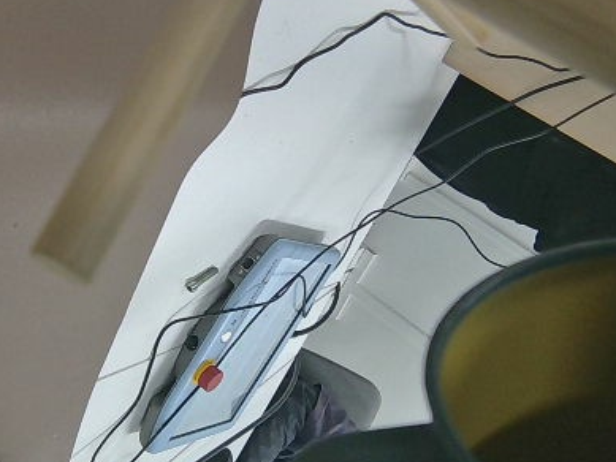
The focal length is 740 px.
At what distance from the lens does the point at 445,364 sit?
0.12 m

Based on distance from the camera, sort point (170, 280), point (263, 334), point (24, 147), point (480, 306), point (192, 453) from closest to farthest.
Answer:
point (480, 306) < point (24, 147) < point (170, 280) < point (263, 334) < point (192, 453)

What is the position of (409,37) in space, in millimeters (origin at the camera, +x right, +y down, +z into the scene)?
(110, -211, 820)

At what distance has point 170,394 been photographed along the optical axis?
802 mm

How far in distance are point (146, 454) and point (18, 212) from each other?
650 mm

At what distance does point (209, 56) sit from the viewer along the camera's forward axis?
115 millimetres

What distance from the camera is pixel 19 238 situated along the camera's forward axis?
0.33 metres

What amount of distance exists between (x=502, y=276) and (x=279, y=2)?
49.1cm

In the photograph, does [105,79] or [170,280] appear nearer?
[105,79]

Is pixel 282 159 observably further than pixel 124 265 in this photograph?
Yes

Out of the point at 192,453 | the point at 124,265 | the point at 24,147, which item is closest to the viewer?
the point at 24,147

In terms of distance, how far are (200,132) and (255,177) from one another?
0.34m

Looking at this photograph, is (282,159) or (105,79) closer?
(105,79)

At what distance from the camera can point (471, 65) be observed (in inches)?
36.44

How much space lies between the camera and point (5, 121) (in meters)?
0.28

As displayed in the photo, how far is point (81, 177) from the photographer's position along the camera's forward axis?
0.11 meters

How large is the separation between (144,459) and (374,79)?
536 millimetres

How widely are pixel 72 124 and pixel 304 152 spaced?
18.85 inches

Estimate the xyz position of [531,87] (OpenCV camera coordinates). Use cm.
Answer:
(26.3, -16.9, 89.3)

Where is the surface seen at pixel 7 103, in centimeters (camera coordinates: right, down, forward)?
(-11.5, -4.9, 27.8)

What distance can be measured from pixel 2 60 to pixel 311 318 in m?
0.87

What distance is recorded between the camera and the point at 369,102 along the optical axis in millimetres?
838

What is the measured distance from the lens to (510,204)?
129.4cm
